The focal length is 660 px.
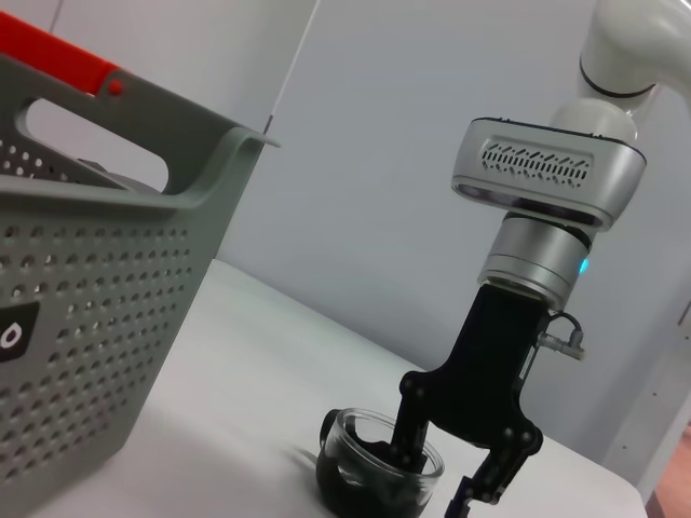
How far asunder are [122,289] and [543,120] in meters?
0.647

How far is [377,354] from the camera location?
2.564ft

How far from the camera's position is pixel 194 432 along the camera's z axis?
1.394 feet

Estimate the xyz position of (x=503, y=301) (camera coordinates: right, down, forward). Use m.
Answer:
(0.096, 0.022, 0.384)

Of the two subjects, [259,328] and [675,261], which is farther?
[675,261]

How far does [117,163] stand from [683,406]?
1055 millimetres

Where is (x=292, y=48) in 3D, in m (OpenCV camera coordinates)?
(-0.061, -0.287, 0.880)

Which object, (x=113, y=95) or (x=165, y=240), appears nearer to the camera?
(x=165, y=240)

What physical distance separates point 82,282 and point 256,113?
652 millimetres

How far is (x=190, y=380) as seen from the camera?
0.496 metres

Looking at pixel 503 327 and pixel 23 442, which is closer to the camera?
pixel 23 442

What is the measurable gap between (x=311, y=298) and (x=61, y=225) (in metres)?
0.668

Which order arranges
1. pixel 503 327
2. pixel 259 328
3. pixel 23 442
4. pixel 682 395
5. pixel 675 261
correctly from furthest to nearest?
pixel 682 395
pixel 675 261
pixel 259 328
pixel 503 327
pixel 23 442

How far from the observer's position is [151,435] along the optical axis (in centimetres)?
40.0

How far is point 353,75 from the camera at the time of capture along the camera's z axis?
838mm

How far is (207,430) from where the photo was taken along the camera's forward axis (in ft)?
1.427

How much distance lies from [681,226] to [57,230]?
754mm

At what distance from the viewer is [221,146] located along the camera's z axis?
0.946ft

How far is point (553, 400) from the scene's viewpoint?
83.5 cm

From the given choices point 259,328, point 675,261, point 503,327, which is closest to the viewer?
point 503,327

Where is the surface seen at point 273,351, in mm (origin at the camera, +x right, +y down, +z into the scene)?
(-62, 85, 637)

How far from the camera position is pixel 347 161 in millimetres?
850

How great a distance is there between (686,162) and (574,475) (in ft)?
1.263
